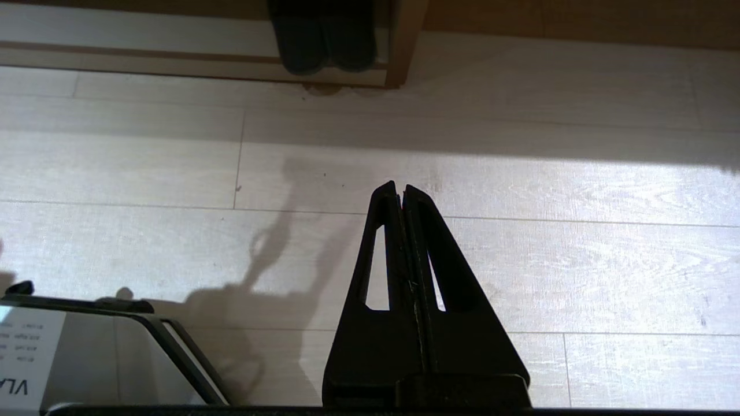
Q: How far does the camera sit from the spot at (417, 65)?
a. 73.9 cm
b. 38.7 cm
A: a. 73.9 cm
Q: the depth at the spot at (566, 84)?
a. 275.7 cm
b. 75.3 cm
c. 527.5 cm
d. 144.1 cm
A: b. 75.3 cm
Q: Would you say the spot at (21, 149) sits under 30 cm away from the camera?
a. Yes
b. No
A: b. No
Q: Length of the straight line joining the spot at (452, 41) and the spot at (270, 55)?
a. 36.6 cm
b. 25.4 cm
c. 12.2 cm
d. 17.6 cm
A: a. 36.6 cm
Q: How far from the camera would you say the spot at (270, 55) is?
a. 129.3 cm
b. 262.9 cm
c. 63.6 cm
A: c. 63.6 cm
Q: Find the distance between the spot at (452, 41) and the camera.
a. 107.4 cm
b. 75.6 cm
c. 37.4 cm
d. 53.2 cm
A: b. 75.6 cm
